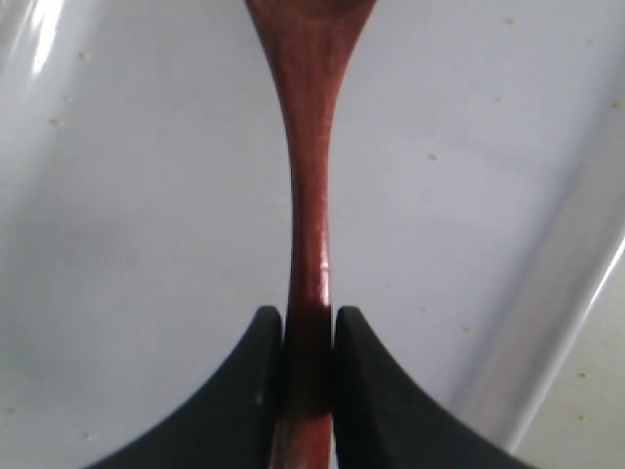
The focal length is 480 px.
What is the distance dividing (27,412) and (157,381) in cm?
3.8

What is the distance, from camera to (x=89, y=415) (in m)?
0.150

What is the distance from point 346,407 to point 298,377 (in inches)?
0.53

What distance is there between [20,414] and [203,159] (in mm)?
95

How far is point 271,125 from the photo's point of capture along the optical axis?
0.463 ft

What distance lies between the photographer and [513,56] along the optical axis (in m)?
0.151

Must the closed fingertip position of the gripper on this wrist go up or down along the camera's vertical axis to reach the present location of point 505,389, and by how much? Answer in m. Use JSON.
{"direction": "down", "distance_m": 0.031}

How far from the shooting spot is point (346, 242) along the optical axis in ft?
0.502

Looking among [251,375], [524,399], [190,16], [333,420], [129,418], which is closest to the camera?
[251,375]

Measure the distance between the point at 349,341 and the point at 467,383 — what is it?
97 mm

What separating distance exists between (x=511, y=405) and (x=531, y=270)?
0.166ft

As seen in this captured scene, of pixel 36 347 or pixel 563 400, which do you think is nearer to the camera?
pixel 36 347

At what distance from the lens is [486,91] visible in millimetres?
152

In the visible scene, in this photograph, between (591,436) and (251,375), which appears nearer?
(251,375)

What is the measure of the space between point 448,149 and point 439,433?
0.102 metres

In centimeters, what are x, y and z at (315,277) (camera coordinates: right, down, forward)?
(0.1, 1.4, 10.3)

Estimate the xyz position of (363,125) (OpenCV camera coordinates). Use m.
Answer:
(0.016, -0.027, 0.146)

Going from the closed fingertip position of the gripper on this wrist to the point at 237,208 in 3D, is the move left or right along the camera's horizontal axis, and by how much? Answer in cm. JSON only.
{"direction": "left", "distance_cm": 2.1}

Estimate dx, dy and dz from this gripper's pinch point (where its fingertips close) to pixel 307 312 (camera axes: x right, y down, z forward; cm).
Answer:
(0.0, -1.1, -1.8)

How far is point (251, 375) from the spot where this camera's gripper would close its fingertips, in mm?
38

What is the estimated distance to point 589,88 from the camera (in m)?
0.159

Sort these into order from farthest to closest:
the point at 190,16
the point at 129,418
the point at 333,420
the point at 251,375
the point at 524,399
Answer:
the point at 524,399
the point at 129,418
the point at 190,16
the point at 333,420
the point at 251,375

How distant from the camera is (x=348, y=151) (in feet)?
0.482

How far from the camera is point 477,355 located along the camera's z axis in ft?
0.563

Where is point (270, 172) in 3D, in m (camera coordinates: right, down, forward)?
(-0.012, -0.012, 0.144)

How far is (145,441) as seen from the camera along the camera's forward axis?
0.065 meters

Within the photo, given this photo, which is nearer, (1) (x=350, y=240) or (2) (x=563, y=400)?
(1) (x=350, y=240)
